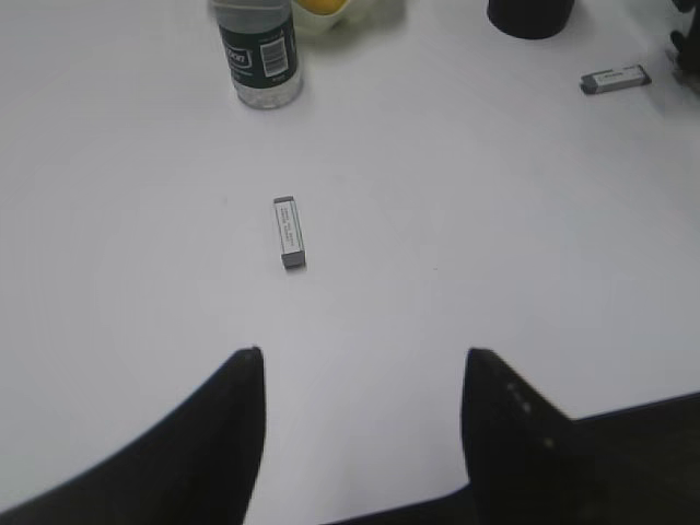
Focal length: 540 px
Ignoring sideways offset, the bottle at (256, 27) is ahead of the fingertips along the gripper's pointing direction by 0.317 m.
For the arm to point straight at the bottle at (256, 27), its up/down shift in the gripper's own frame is 0.083 m up.
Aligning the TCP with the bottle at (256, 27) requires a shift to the left.
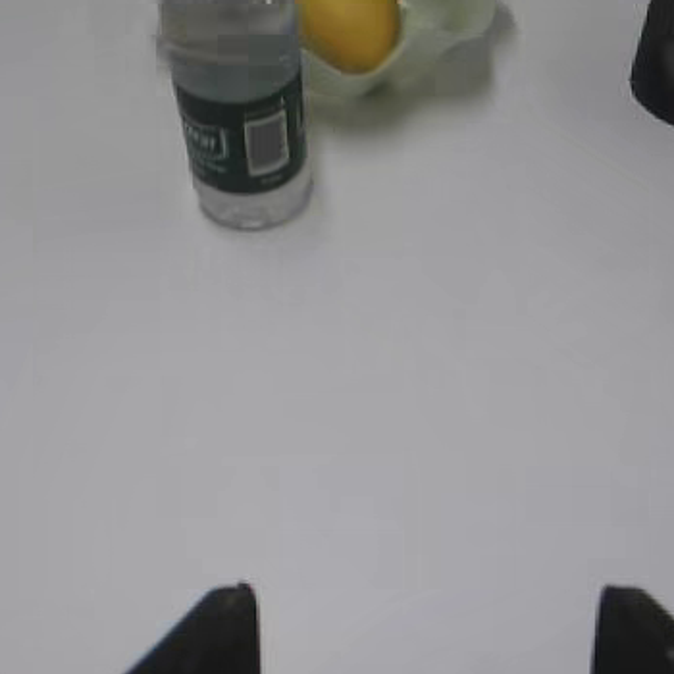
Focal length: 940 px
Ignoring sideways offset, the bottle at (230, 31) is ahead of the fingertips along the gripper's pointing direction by 0.306 m.
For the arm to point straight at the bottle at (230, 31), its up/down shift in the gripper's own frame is 0.079 m up.
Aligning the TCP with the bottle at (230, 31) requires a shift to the left.
